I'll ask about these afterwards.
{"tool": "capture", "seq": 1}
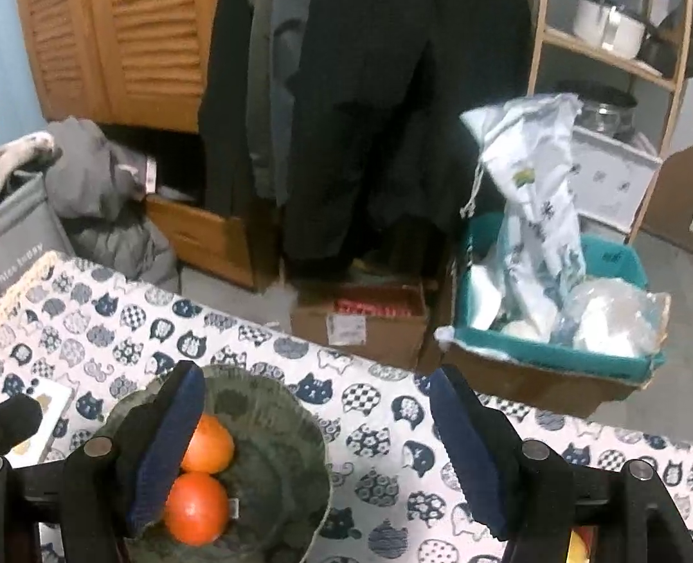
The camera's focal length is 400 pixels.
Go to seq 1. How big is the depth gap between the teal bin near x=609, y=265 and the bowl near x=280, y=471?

Roughly 0.301 m

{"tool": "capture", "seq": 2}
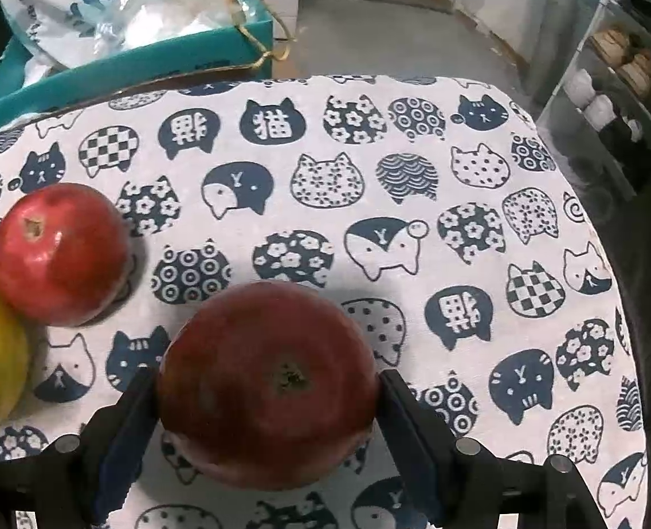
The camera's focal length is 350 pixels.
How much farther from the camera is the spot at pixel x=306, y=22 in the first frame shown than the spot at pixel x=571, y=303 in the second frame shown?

0.274 m

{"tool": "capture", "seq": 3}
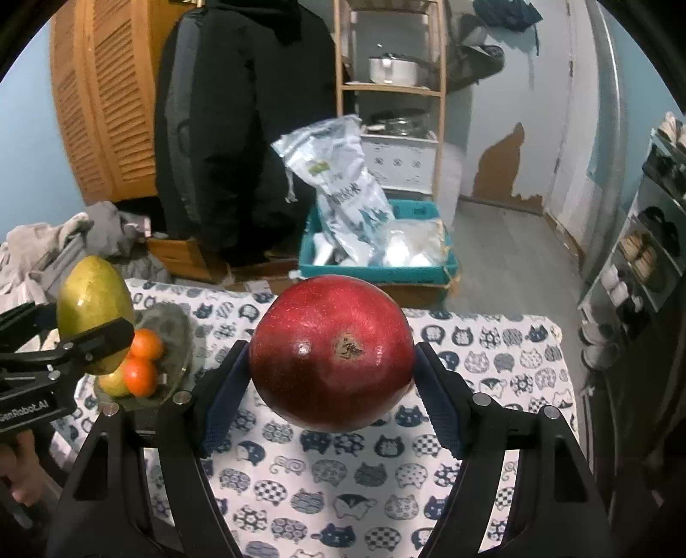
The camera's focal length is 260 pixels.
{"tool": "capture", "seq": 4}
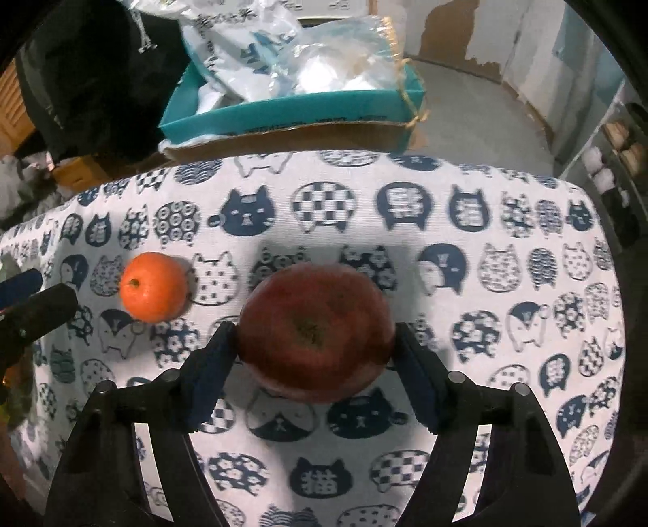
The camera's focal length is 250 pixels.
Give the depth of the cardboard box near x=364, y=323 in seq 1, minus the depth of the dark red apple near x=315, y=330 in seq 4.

0.688 m

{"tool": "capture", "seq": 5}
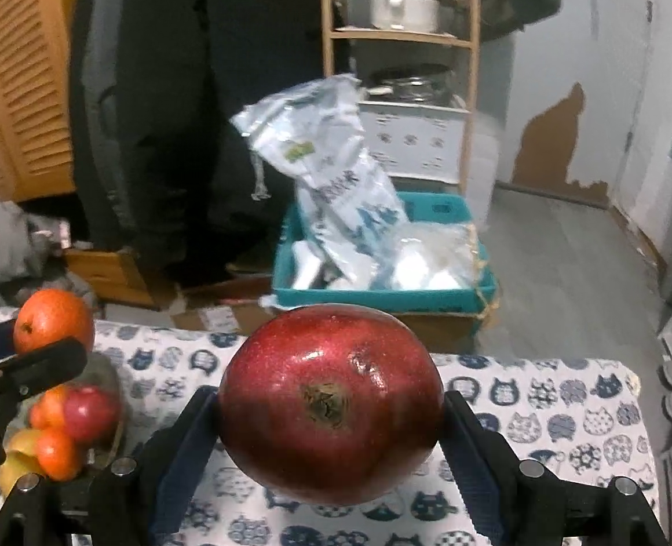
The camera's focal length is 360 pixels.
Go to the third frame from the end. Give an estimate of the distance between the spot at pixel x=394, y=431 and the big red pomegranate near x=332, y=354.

Roughly 0.297 m

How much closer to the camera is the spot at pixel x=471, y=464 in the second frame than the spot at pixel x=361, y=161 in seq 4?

0.091 m

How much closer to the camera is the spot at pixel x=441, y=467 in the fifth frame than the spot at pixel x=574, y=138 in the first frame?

0.263 m

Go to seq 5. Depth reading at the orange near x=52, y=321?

Roughly 0.123 m

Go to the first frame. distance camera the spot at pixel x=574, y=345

Roughly 0.509 m

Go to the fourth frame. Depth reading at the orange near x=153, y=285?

Roughly 0.120 m

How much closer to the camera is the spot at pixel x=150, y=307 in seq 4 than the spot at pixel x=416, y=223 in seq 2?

0.076 m

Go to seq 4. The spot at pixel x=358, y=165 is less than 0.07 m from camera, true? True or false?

False

